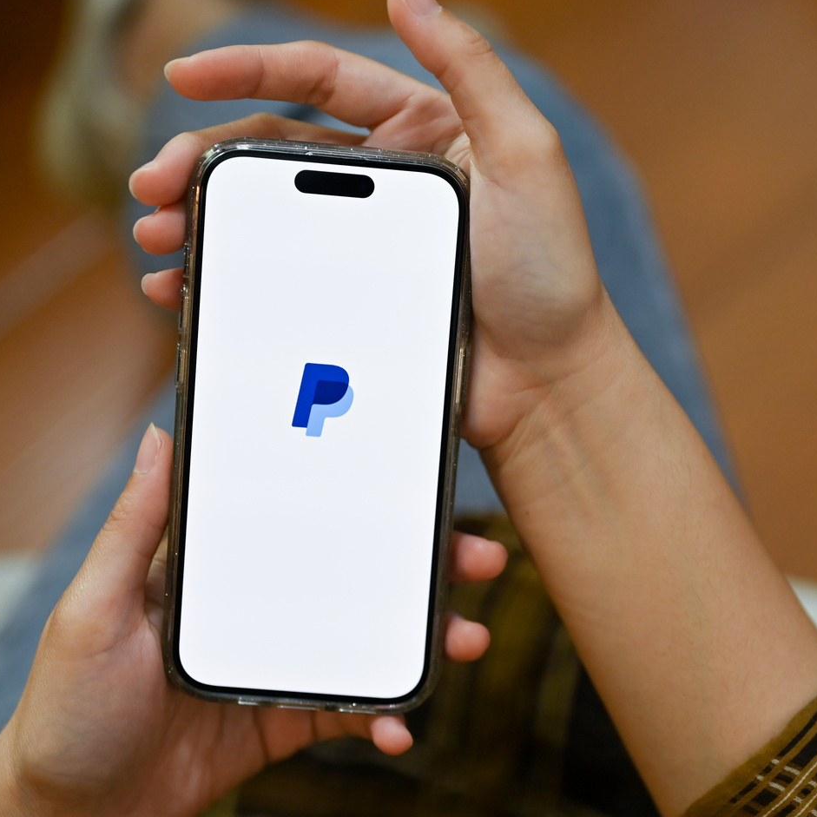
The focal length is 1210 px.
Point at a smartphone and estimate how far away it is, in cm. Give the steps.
Pixel: (315, 423)
Edges: (296, 706), (334, 148)
Size in pixels = sqrt((334 - 296)**2 + (706 - 148)**2) = 559 px
Physical size ~ 14.8 cm
Depth = focal length * physical size / size in pixels = 1210 * 14.8 / 559 = 32.0 cm
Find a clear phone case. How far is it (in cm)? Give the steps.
Pixel: (449, 418)
Edges: (307, 706), (326, 144)
Size in pixels = sqrt((326 - 307)**2 + (706 - 144)**2) = 562 px
Physical size ~ 14.7 cm
Depth = focal length * physical size / size in pixels = 1210 * 14.7 / 562 = 31.6 cm
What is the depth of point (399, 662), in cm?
32.5
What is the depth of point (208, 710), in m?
0.330
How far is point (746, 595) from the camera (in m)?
0.331
